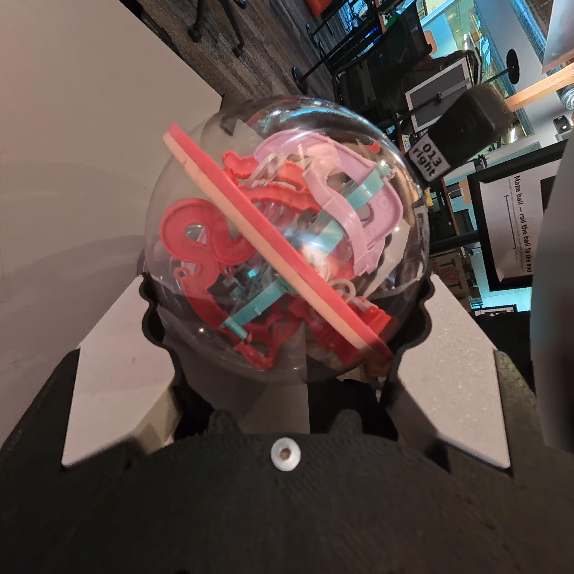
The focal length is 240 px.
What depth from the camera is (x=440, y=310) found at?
0.307 ft

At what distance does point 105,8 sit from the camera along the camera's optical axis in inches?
7.64

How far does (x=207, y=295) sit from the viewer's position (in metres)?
0.100

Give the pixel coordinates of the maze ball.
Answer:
[288, 236]

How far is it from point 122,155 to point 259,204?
0.516ft

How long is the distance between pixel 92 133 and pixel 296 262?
0.190m

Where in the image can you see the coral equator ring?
[264,245]

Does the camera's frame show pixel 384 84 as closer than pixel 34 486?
No

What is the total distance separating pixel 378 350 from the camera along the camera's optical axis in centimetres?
8.9

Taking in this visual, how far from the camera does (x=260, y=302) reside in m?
0.093

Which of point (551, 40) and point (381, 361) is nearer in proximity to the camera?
point (381, 361)

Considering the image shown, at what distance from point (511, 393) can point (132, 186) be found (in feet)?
0.770

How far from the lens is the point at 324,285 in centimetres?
8.0

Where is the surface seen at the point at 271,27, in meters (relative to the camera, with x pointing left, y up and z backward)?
(0.133, 2.277, -2.117)

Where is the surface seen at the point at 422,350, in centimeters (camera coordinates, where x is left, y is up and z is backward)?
(-4.3, -2.0, -7.7)

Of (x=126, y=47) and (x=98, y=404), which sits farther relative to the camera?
(x=126, y=47)

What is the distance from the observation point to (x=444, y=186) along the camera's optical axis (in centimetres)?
343.6

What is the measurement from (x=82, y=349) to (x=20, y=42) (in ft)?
0.678

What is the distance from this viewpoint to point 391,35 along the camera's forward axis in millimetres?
1716
